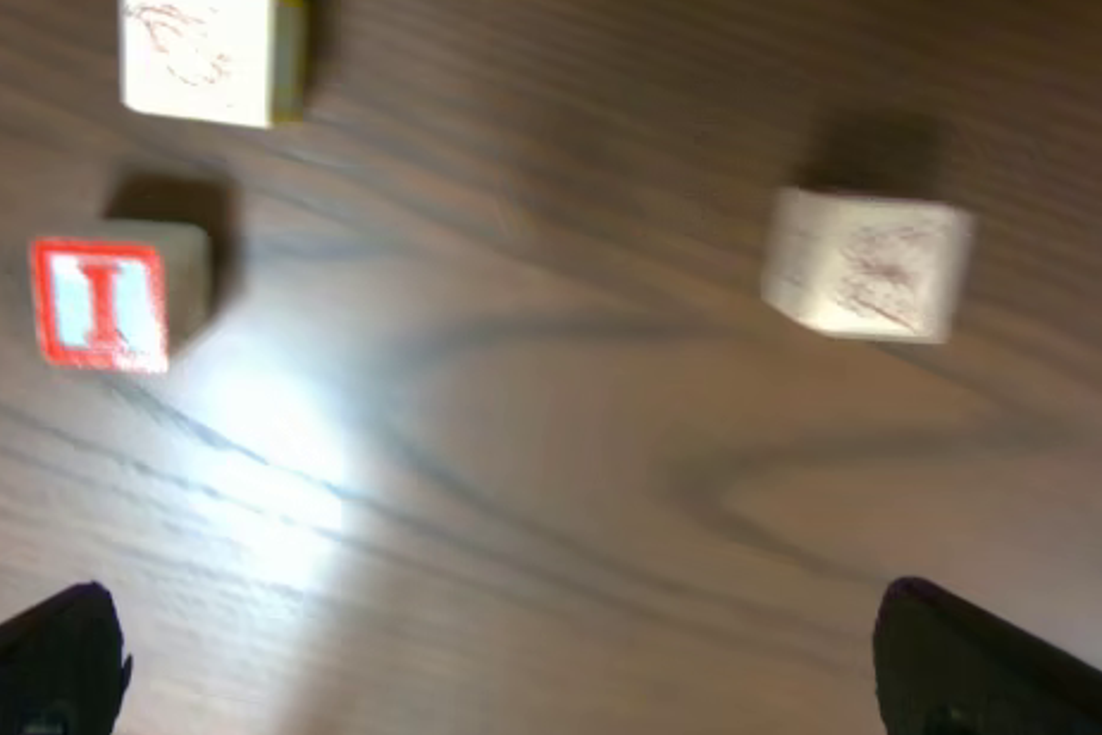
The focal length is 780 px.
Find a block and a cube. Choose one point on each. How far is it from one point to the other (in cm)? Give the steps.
Block: pixel (867, 251), depth ≈ 17.3 cm
Cube: pixel (120, 278), depth ≈ 17.6 cm
Offset across the image ≈ 16.9 cm
Depth offset = 17.6 - 17.3 = 0.3 cm
Straight-line distance = √(offset across the image² + depth offset²) = √(16.9² + 0.3²) = 16.9 cm
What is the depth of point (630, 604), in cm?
23.6
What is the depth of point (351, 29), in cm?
18.8
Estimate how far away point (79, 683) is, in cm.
8.7
